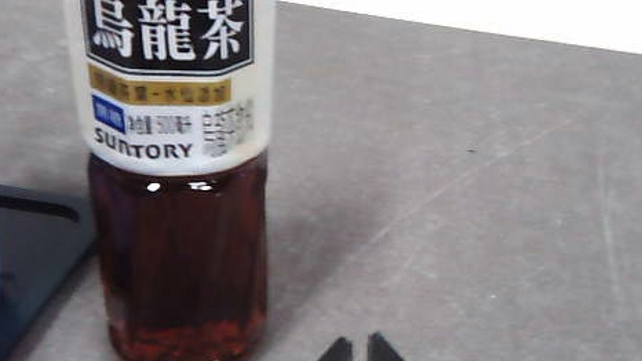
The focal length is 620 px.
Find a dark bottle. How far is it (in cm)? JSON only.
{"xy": [174, 142], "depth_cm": 18.9}
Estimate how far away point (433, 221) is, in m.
0.370
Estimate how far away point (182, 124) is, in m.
0.186
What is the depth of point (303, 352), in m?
0.272
